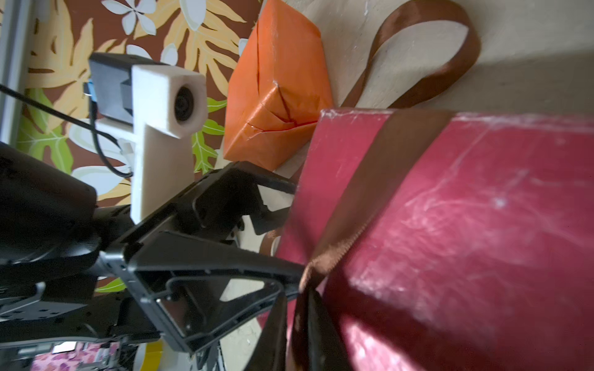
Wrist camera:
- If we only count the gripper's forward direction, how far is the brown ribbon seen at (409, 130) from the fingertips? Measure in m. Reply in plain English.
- Estimated 0.012 m.
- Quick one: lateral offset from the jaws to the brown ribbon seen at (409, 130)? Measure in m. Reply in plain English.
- 0.040 m to the right, approximately.
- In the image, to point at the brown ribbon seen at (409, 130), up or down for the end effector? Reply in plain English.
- Up, in its own frame.
